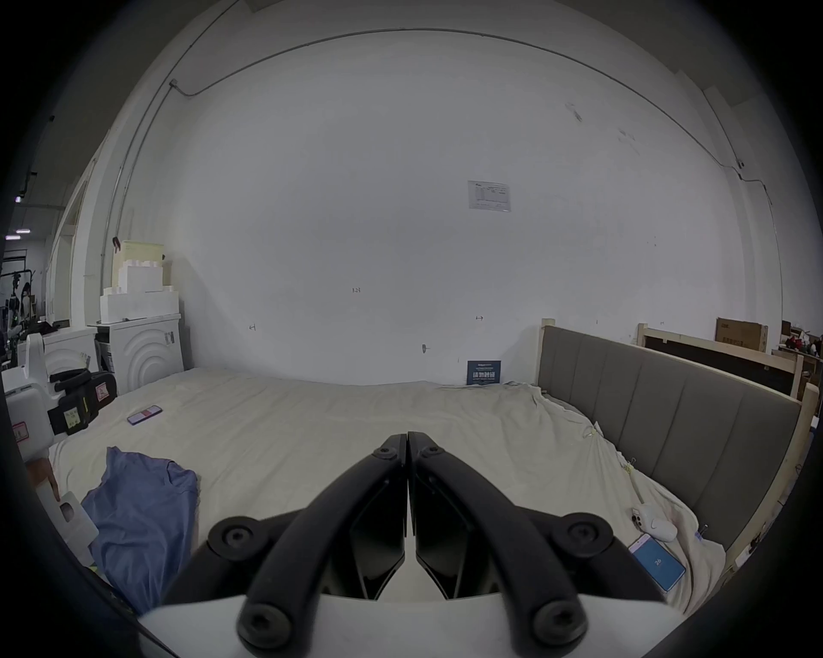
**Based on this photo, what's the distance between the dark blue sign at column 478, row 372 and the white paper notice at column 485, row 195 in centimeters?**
92.0cm

